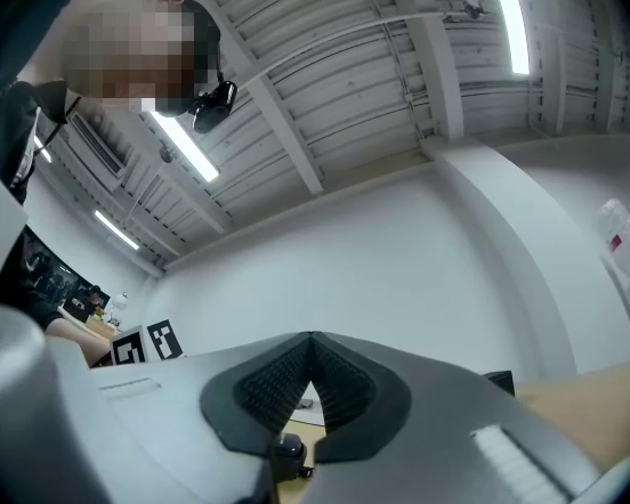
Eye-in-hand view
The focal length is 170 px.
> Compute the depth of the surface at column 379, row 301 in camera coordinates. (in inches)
40.8 inches or so.
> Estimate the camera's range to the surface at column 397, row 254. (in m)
Roughly 1.139 meters from the viewpoint.
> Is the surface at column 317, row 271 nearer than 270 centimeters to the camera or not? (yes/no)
Yes.
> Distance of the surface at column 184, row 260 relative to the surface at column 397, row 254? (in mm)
It's about 3136 millimeters.
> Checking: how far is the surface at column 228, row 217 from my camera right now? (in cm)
217.5 centimeters.
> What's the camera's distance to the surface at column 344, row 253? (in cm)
Close to 134.3 centimeters.
